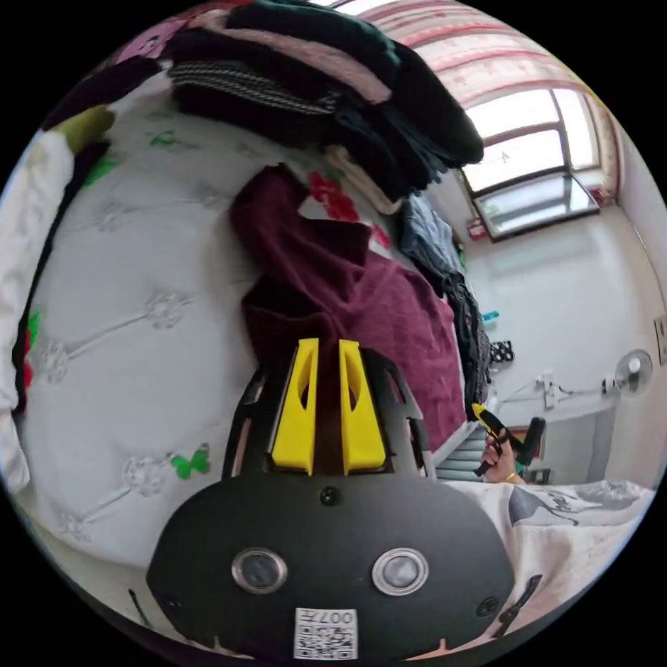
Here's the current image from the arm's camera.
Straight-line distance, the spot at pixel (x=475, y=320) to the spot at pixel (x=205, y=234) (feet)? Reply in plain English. Between the spot at pixel (x=475, y=320) and the spot at pixel (x=205, y=234), the distance is 5.2 ft.
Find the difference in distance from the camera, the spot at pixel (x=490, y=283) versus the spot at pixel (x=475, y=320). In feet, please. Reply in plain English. From the viewpoint, the spot at pixel (x=490, y=283) is farther than the spot at pixel (x=475, y=320) by approximately 2.5 ft.
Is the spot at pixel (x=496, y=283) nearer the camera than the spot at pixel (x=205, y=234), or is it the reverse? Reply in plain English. In this photo, of the spot at pixel (x=496, y=283) and the spot at pixel (x=205, y=234), the one closer to the camera is the spot at pixel (x=205, y=234).
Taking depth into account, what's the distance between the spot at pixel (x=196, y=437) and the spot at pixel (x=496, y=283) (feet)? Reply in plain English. The straight-line distance between the spot at pixel (x=196, y=437) and the spot at pixel (x=496, y=283) is 9.6 ft.
